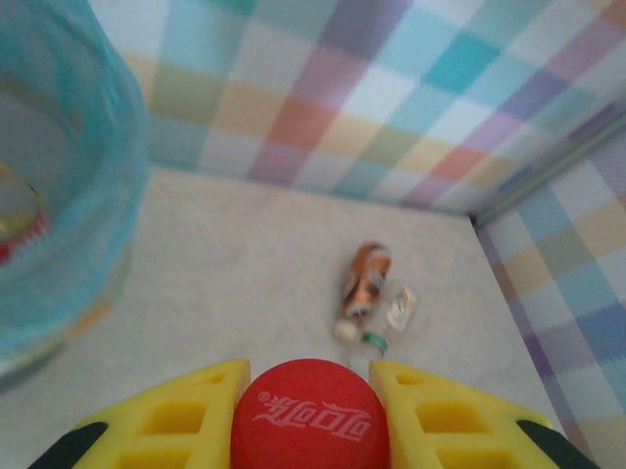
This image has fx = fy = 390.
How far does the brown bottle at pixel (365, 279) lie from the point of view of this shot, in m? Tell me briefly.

Maybe 0.586 metres.

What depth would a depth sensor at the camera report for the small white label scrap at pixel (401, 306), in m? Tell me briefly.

Close to 0.581 metres.

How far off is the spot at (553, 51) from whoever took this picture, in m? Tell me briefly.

0.559 metres.

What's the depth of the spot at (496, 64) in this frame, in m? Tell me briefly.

I'd estimate 0.562 metres.

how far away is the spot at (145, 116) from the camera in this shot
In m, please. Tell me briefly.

That's 0.266 metres.

